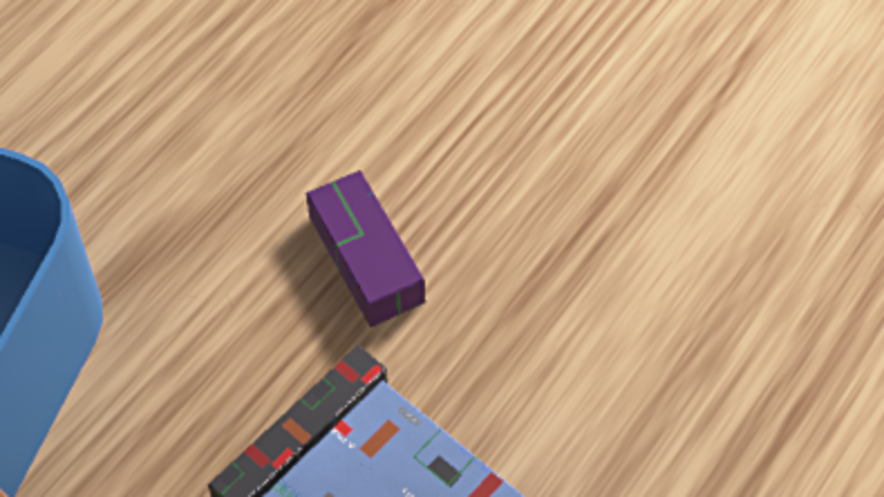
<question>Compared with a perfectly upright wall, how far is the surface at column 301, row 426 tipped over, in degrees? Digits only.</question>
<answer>89</answer>
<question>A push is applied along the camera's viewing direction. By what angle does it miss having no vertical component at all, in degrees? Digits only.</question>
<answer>58</answer>
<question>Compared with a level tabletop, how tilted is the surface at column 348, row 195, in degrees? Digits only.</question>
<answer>0</answer>
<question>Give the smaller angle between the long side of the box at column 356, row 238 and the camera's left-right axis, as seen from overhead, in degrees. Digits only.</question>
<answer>63</answer>
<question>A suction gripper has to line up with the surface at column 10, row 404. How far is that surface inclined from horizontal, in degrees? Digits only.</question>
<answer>90</answer>
